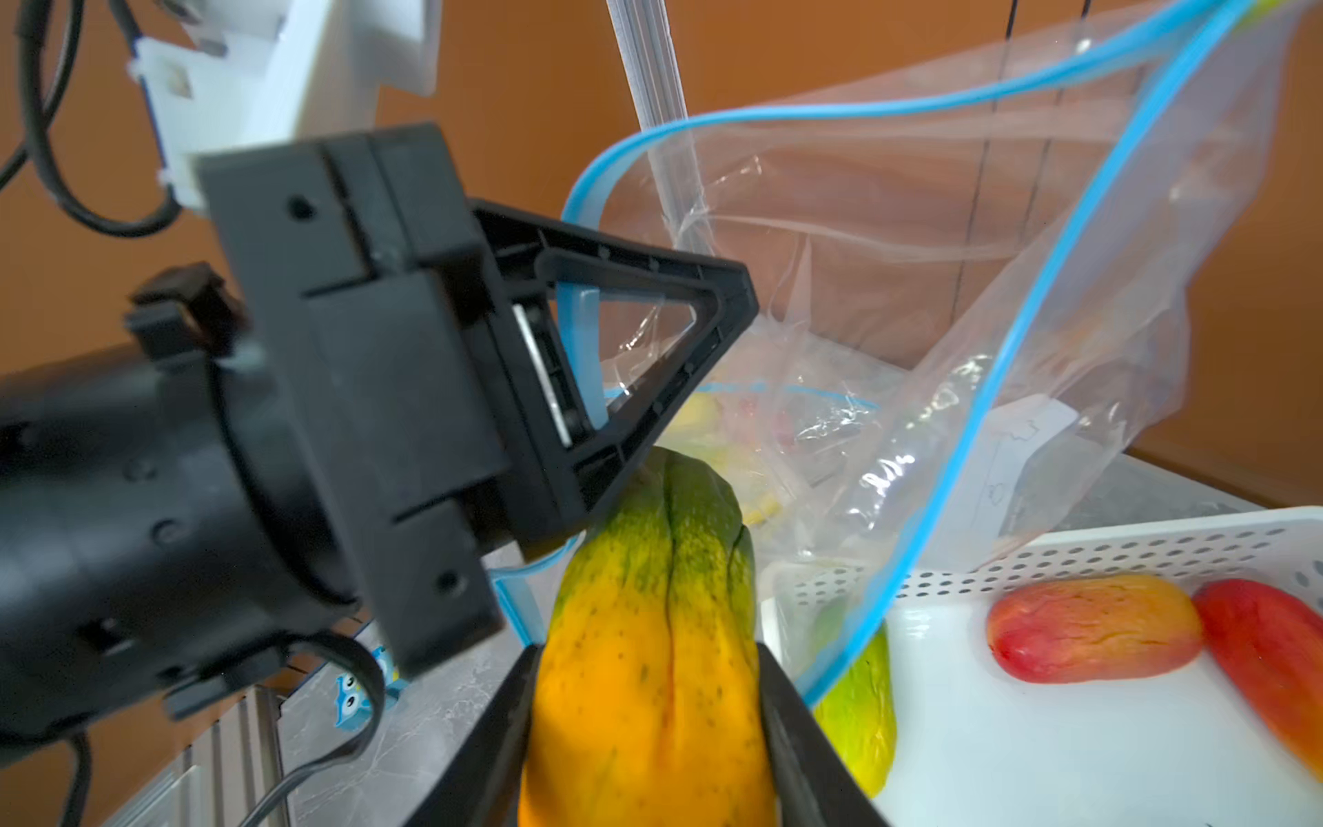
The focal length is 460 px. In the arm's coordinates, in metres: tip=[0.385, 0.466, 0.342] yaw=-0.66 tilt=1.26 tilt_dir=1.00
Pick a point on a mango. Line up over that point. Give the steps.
Mango: pixel (645, 574)
Where the gripper would land: (651, 668)
Error right in the picture ≈ 0.004 m
Error up in the picture ≈ 0.009 m
Picture right, in the arm's axes = (cos(yaw), sin(yaw)) = (cos(-0.66), sin(-0.66)) = (0.790, -0.613)
Picture up, in the arm's axes = (-sin(yaw), cos(yaw)) = (0.613, 0.790)
Move = error right * picture right + error up * picture up = 0.004 * (0.790, -0.613) + 0.009 * (0.613, 0.790) = (0.009, 0.005) m
Target = tip + move = (0.385, 0.466) + (0.009, 0.005) = (0.394, 0.471) m
Length of the move = sqrt(0.009^2 + 0.005^2) = 0.010 m
Lined up already (within 0.02 m)? 0.010 < 0.02, so yes
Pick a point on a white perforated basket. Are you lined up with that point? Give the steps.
White perforated basket: pixel (1146, 547)
Where the gripper would land: (651, 668)
Error right in the picture ≈ 0.261 m
Error up in the picture ≈ 0.123 m
Picture right, in the arm's axes = (cos(yaw), sin(yaw)) = (cos(-0.66), sin(-0.66)) = (0.790, -0.613)
Picture up, in the arm's axes = (-sin(yaw), cos(yaw)) = (0.613, 0.790)
Move = error right * picture right + error up * picture up = 0.261 * (0.790, -0.613) + 0.123 * (0.613, 0.790) = (0.282, -0.063) m
Target = tip + move = (0.385, 0.466) + (0.282, -0.063) = (0.667, 0.403) m
Length of the move = sqrt(0.282^2 + (-0.063)^2) = 0.289 m
Lined up (within 0.02 m)? 0.289 >= 0.02, so no
